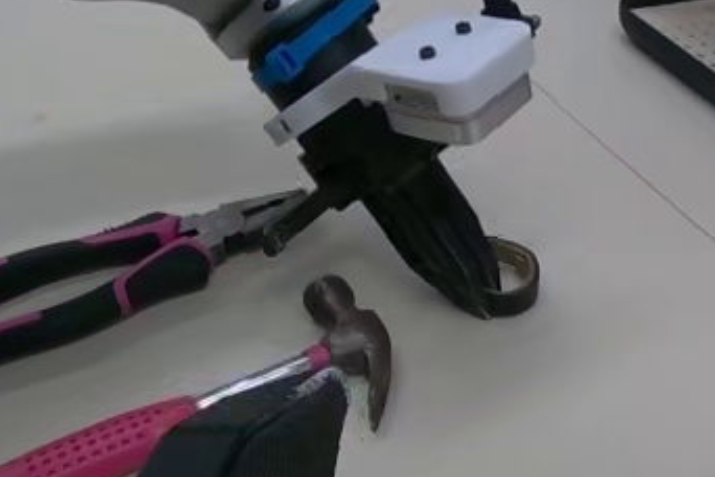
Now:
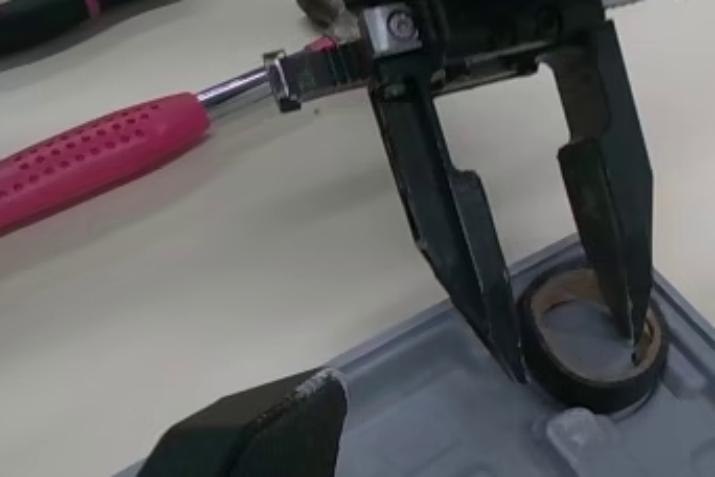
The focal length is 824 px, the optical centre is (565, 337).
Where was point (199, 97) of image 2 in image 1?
[200, 401]
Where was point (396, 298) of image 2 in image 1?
out of view
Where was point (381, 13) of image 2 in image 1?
hidden
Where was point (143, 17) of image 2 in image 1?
[168, 314]
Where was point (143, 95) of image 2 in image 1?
[154, 390]
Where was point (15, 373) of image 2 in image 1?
out of view
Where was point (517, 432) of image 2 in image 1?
out of view
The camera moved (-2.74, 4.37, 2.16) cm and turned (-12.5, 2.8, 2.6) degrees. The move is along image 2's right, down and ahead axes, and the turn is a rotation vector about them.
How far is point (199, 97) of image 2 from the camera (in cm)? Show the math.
Same point in image 1: (200, 401)
Lens distortion: small
Without the rotation = (200, 401) rotated by (12.5, -2.8, -2.6) degrees = (148, 238)
Parallax in y = 238 − 97 = 141 px
Pixels from centre = 238 − 337 = -99 px
Depth = (focal length × move down − pixels from centre × move ahead) ÷ parallax = (824 × 4.37 − (-99) × 2.16) ÷ 141 = (3600.88 − (-213.84)) ÷ 141 = 3814.72 ÷ 141 = 27.1 cm
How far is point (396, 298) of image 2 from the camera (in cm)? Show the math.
Same point in image 1: out of view, so can't triangulate
Depth by eye ≈ 24.4 cm
